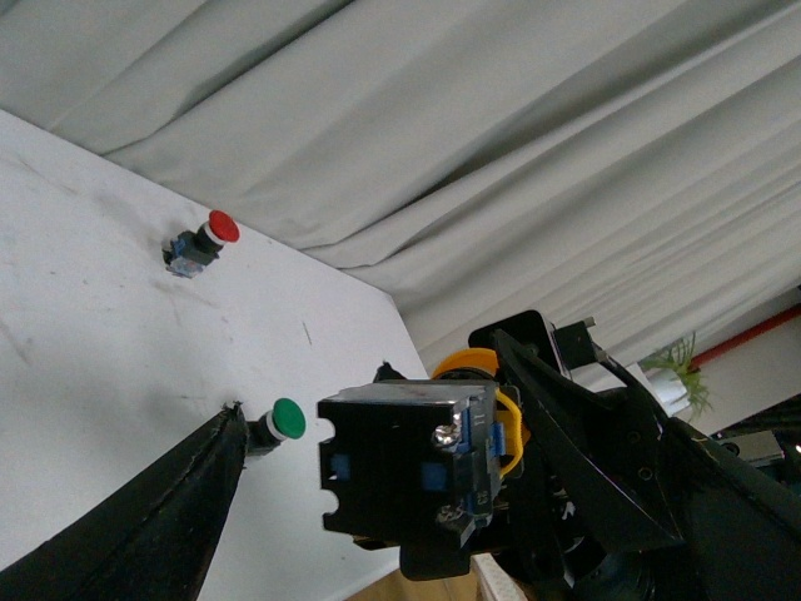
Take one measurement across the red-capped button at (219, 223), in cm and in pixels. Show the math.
Physical size: about 3.5 cm
Opposite edges: (210, 214), (236, 240)
Size in pixels = sqrt((236 - 210)^2 + (240 - 214)^2) = 37 px
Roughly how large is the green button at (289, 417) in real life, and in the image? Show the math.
Physical size: about 3.2 cm
Opposite edges: (289, 400), (289, 437)
Size in pixels = 437 - 400 = 37 px
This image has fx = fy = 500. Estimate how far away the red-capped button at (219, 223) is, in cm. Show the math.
Distance = focal length * physical size / size in pixels = 500 * 3.5 / 37 = 47.3 cm
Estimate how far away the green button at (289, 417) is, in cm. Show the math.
Distance = focal length * physical size / size in pixels = 500 * 3.2 / 37 = 43.2 cm
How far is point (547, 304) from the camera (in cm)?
124.4
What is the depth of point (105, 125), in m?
0.468
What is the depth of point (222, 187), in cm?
59.6
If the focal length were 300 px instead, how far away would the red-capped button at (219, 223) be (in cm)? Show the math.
Distance = focal length * physical size / size in pixels = 300 * 3.5 / 37 = 28.4 cm
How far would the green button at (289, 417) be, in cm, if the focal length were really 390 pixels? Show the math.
Distance = focal length * physical size / size in pixels = 390 * 3.2 / 37 = 33.7 cm
